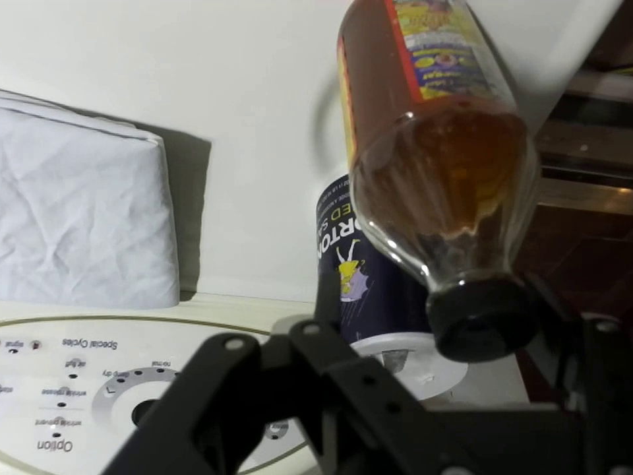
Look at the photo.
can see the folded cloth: Yes
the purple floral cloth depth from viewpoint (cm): Not in view
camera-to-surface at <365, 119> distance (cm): 18.2
